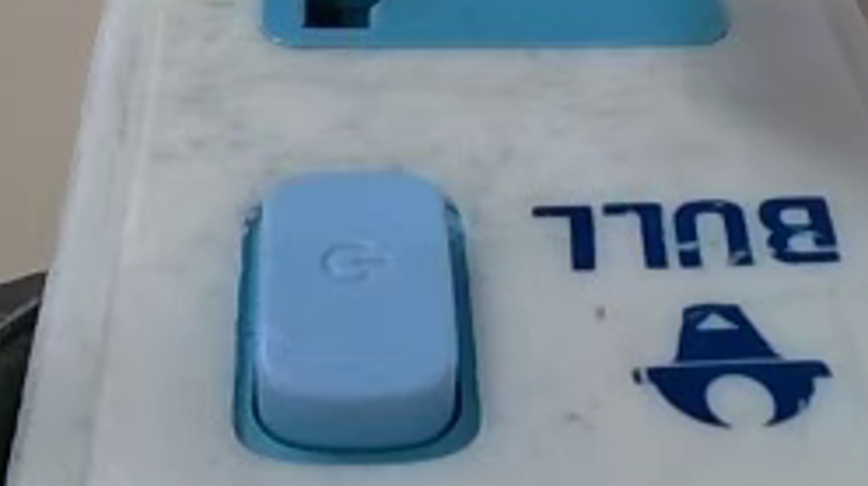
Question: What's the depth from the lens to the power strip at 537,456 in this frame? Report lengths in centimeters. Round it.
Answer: 7 cm.

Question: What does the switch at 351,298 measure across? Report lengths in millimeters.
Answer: 10 mm wide.

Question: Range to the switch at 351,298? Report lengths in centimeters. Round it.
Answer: About 7 cm.

